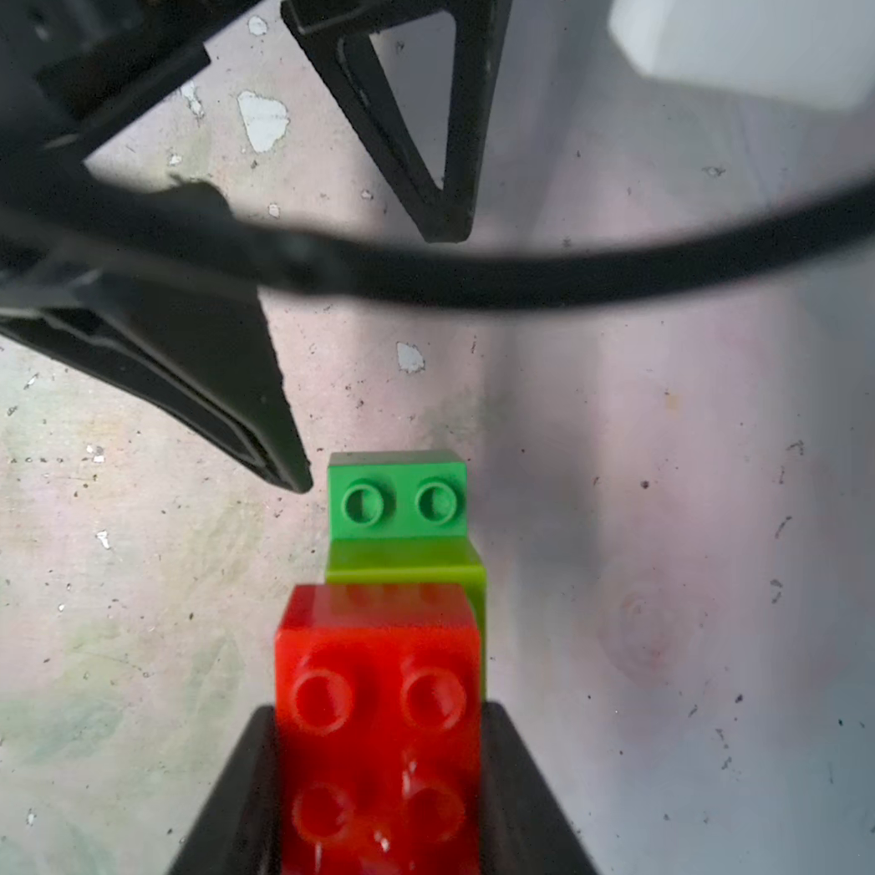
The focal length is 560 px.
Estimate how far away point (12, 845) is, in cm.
23.4
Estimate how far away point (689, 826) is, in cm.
24.5
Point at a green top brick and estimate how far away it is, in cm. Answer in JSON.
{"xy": [398, 494], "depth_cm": 10.8}
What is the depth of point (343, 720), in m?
0.077
